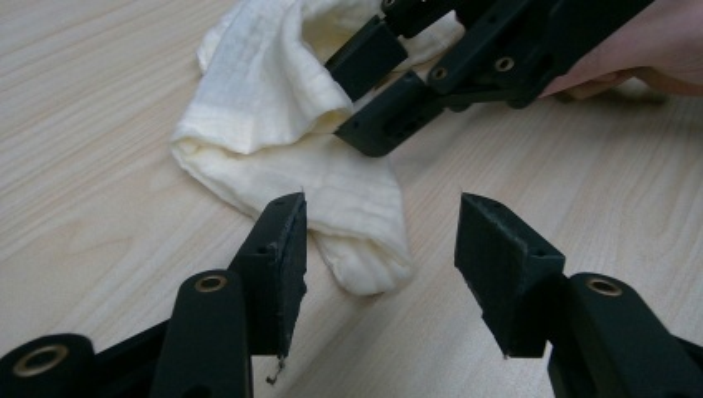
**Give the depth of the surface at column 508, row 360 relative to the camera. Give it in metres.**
0.130 m

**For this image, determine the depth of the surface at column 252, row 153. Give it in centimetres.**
16.3 cm

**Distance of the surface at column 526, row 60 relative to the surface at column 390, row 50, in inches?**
2.7 in

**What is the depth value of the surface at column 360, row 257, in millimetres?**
144 mm

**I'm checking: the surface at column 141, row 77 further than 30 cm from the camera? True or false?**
False

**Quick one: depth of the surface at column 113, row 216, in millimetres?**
147 mm

